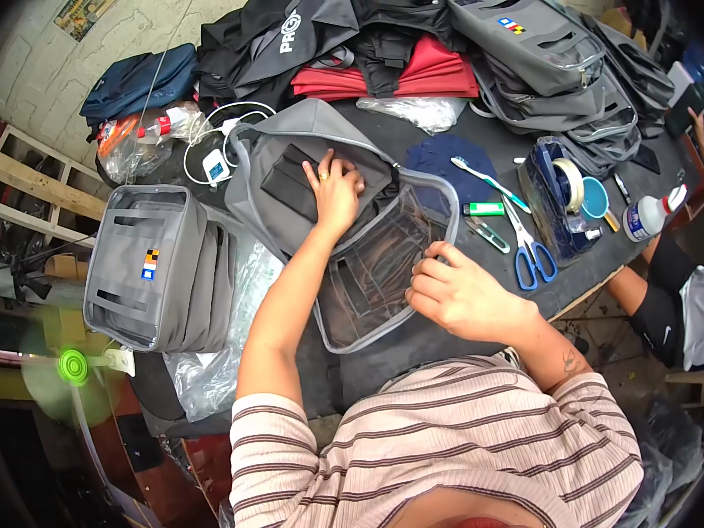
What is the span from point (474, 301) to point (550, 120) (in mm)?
417

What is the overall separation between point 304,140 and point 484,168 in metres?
0.34

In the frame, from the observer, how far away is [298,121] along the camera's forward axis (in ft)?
1.18

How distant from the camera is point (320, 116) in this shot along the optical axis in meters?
0.35

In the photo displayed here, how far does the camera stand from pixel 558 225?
13.74 inches

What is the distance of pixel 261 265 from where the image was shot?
0.52 meters

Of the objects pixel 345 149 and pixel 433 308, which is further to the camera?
pixel 345 149

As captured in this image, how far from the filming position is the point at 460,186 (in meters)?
0.46

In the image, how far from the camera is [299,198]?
44.9 cm

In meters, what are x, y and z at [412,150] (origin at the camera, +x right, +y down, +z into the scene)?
(0.121, -0.225, 0.497)

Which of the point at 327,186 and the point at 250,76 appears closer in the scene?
the point at 327,186

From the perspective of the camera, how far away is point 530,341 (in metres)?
0.23

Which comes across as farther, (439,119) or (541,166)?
(439,119)

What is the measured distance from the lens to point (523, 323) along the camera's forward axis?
0.753 feet

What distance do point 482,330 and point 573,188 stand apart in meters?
0.29

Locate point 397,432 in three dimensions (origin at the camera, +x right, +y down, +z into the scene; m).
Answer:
(0.044, 0.161, 0.220)

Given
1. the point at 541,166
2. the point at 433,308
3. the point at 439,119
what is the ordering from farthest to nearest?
1. the point at 439,119
2. the point at 541,166
3. the point at 433,308

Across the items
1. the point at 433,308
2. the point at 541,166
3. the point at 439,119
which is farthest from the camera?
the point at 439,119

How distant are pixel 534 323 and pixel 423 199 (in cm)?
19.0

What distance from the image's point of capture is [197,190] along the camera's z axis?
61.7 centimetres

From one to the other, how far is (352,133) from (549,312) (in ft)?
1.48

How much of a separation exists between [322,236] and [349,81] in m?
0.36

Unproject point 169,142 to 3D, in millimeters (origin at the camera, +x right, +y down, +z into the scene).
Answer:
(-586, -390, 661)
